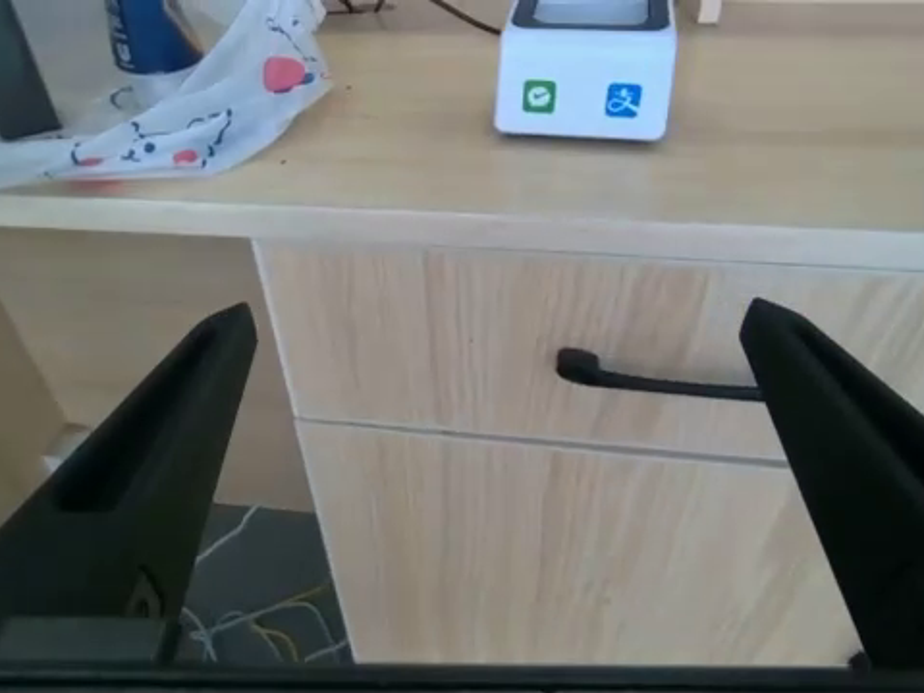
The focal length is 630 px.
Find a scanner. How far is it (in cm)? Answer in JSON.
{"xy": [587, 82], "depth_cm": 34.1}
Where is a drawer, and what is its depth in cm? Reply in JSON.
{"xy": [652, 377], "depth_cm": 35.4}
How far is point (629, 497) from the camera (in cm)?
43.1
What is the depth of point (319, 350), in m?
0.370
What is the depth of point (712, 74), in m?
0.458
